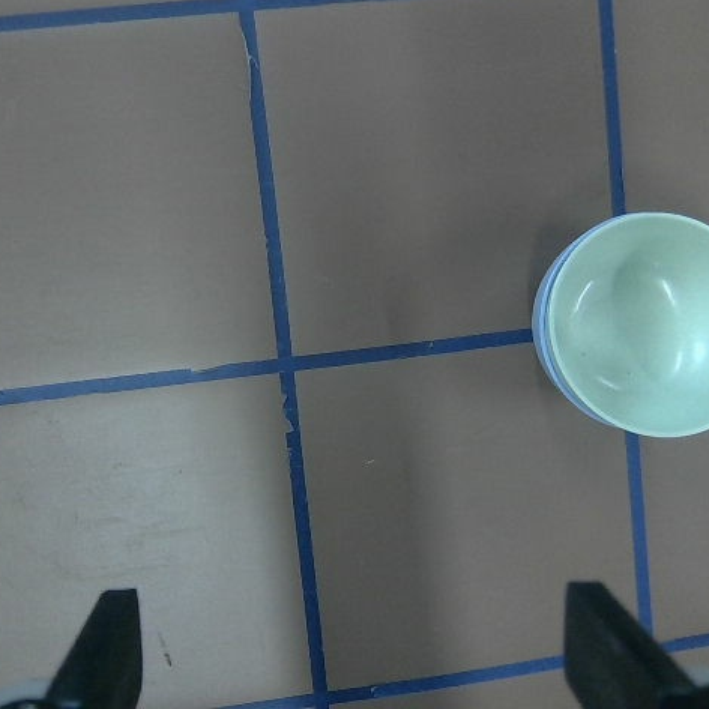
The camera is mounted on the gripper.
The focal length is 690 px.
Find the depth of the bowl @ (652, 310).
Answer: approx. 47.4 cm
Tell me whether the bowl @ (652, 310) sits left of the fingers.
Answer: no
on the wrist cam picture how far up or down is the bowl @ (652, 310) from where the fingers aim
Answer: 5.2 cm up
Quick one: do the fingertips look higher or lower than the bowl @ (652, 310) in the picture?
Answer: lower
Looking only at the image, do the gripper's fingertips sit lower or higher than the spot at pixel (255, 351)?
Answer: lower
